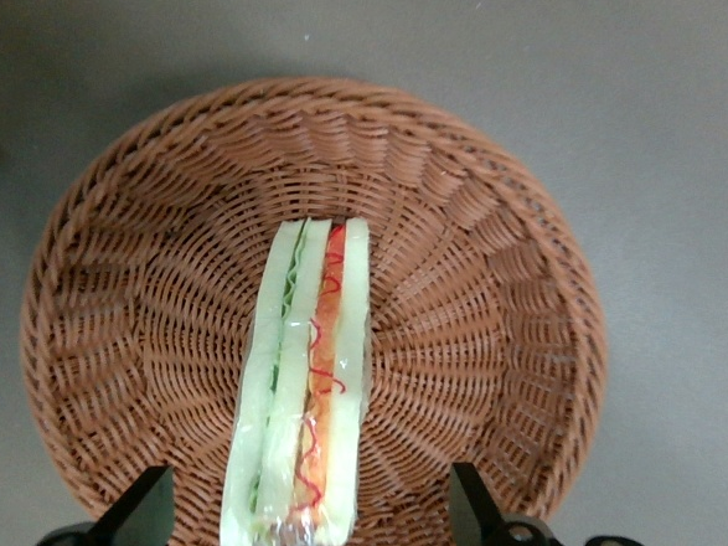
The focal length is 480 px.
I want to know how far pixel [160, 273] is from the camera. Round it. Depth: 0.28m.
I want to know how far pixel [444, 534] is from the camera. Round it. Depth: 0.28m.
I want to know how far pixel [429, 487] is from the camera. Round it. Depth: 0.30m.
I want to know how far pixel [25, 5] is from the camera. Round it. Depth: 0.26m.
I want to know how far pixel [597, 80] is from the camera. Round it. Depth: 0.25m.
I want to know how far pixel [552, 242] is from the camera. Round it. Depth: 0.22m.
